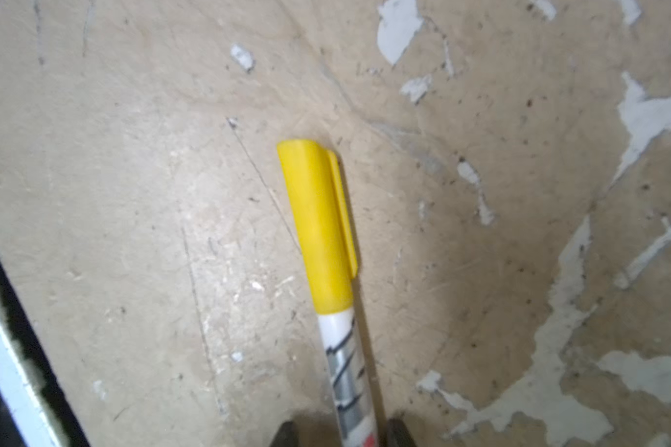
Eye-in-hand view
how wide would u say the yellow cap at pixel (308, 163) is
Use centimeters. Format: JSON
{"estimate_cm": 1.4}
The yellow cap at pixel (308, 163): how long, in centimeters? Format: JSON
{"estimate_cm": 4.1}
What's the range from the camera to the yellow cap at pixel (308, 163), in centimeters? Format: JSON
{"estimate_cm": 8.1}
